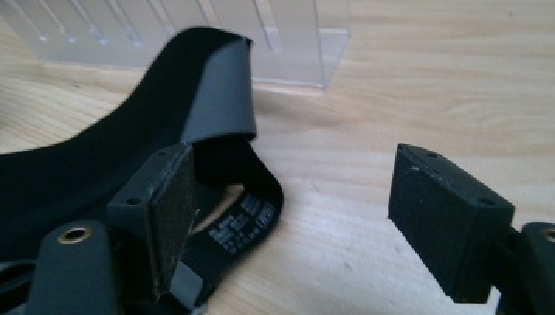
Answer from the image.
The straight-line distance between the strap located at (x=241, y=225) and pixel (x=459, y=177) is 11 cm.
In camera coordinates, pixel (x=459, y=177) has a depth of 8 cm.
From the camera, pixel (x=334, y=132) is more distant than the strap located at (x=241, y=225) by 3 cm.
